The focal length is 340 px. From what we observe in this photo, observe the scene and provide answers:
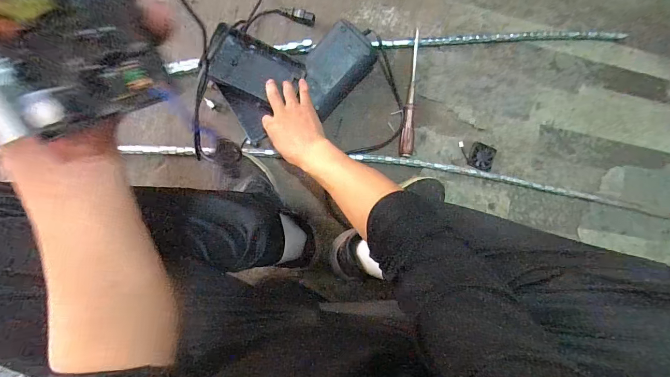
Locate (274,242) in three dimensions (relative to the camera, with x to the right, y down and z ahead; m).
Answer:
(-0.096, 0.085, 0.540)

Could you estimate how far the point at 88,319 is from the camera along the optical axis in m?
0.259

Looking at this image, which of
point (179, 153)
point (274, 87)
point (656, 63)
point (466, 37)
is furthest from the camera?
point (656, 63)

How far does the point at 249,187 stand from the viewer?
58.5cm

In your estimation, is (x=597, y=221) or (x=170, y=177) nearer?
(x=170, y=177)

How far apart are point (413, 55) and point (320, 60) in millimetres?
206

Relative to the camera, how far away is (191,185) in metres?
0.656

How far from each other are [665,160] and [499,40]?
465 mm

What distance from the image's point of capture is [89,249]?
239 mm

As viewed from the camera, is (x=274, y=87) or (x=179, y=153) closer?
(x=274, y=87)

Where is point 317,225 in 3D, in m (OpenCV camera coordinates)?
(-0.035, 0.071, 0.662)

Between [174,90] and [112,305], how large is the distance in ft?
1.498

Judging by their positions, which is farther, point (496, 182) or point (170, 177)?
point (496, 182)

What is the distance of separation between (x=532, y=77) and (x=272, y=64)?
554 millimetres

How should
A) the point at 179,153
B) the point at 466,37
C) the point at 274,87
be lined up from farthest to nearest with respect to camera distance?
the point at 466,37 → the point at 179,153 → the point at 274,87

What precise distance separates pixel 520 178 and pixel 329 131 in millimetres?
415

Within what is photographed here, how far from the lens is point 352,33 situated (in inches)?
23.86

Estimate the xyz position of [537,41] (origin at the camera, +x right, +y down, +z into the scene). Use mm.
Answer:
(432, -313, 721)

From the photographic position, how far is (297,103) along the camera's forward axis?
53.6 centimetres

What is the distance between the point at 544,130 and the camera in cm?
73.9

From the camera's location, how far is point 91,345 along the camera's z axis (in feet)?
0.870

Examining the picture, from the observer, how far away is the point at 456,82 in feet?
2.301

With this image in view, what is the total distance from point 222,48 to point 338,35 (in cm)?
20.2
